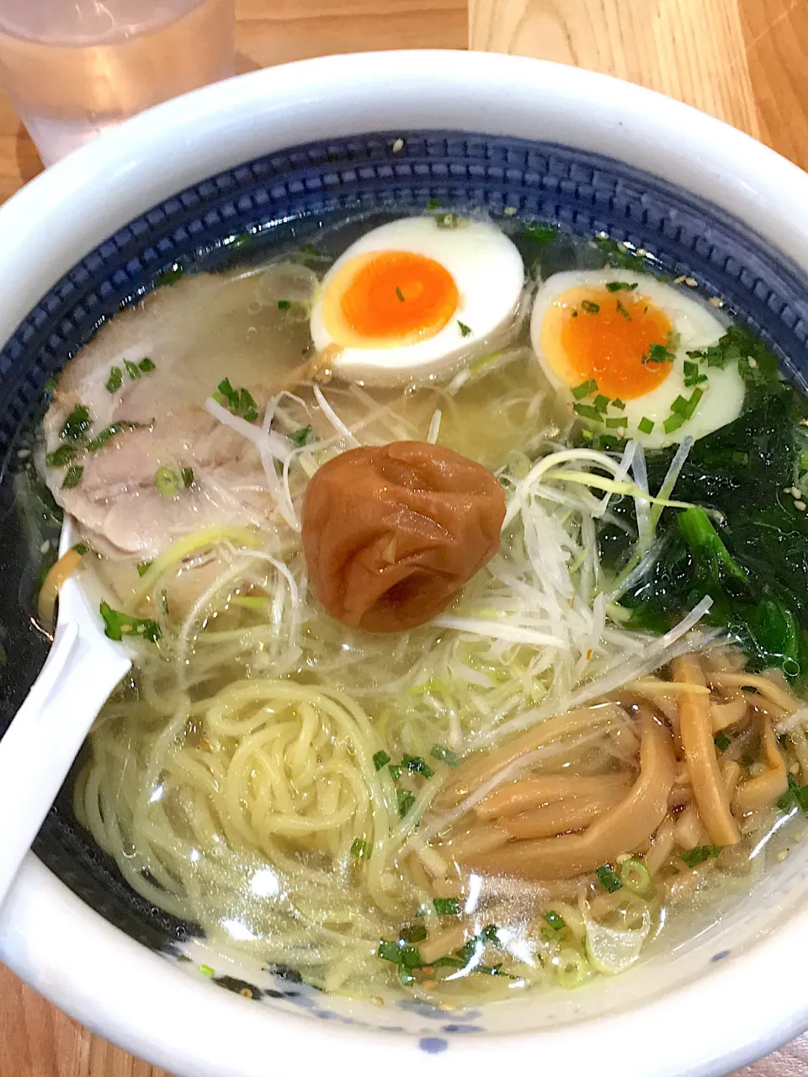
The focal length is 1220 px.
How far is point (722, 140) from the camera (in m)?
0.255
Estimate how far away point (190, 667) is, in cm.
26.3
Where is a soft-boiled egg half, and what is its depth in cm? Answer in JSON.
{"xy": [416, 299], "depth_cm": 29.5}
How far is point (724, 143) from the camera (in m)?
0.255
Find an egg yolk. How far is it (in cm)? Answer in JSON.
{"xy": [389, 299], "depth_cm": 29.4}
